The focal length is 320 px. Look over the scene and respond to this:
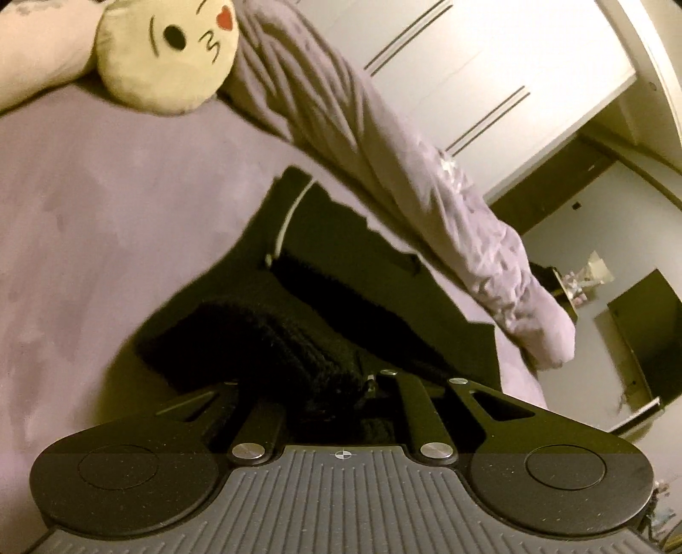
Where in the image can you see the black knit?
(273, 336)

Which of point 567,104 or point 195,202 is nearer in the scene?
point 195,202

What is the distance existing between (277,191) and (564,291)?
2445 millimetres

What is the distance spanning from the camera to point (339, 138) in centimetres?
62.0

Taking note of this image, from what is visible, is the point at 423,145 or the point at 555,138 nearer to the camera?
the point at 423,145

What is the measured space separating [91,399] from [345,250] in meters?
0.392

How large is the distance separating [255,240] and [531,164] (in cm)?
242.5

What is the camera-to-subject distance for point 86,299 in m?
0.191

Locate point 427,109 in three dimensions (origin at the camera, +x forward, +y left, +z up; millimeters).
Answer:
(1885, -575, 1177)

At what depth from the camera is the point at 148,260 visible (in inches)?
10.09

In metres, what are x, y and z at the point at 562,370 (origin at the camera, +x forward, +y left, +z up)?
(1.986, -1.706, -0.677)

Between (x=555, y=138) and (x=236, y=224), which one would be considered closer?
(x=236, y=224)

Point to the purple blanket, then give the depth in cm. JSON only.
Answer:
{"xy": [85, 222], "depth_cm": 22.0}

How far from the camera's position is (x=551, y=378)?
2025 mm

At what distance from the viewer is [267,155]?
1.728ft

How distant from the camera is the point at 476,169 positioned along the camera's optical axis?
2108 millimetres

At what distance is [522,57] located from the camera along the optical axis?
1499 mm

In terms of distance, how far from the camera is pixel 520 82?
1628mm

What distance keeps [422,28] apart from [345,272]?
2001 millimetres
